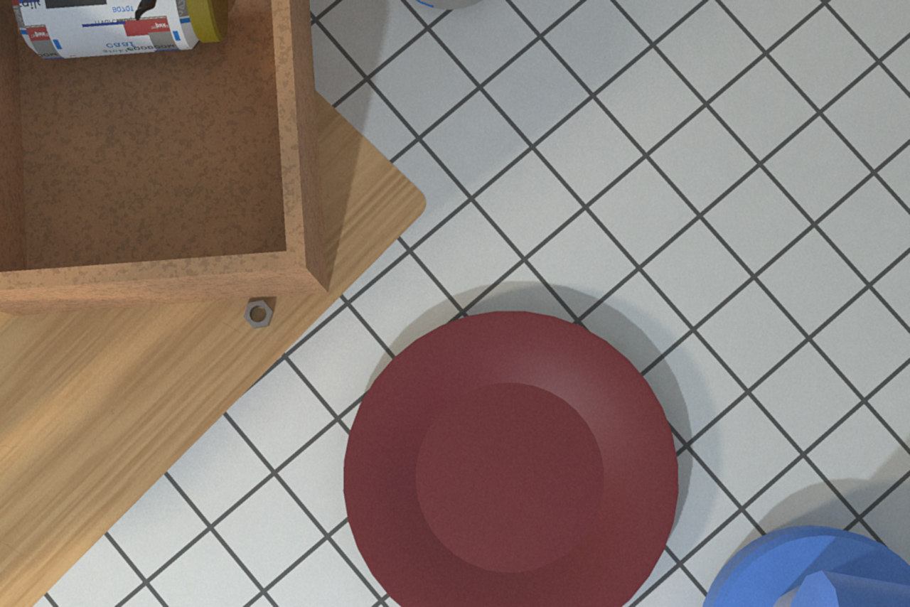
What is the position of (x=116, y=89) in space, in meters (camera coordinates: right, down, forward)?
(-0.219, -0.138, 0.817)

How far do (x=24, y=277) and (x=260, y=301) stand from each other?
157 millimetres

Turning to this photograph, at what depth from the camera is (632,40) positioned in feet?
2.70

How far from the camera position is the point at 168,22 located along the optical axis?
0.76 metres

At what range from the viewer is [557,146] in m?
0.82

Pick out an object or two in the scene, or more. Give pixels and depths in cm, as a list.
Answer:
- nut (250, 310): 79.7 cm

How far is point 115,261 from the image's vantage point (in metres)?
0.81

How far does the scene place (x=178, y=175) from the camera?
812mm

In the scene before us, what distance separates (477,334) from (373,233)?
9.5 cm

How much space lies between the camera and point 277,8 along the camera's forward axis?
702 mm

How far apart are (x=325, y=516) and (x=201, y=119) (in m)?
0.27

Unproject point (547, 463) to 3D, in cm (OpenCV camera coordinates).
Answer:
(5.8, 10.0, 79.2)

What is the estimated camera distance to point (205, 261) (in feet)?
2.26

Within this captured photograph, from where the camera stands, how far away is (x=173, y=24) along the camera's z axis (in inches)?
29.82

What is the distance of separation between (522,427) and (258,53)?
295 mm
